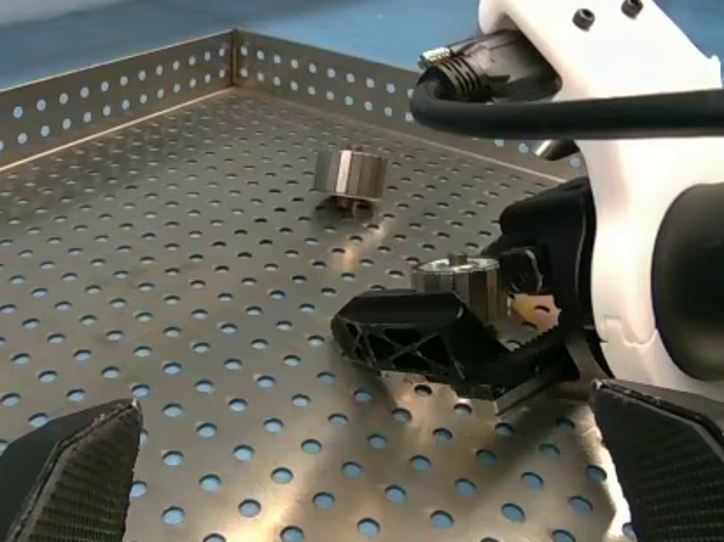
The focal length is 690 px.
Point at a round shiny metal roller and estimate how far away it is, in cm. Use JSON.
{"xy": [466, 275], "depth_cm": 22.3}
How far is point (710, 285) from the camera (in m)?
0.146
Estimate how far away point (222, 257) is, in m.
0.309
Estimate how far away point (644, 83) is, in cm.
15.8
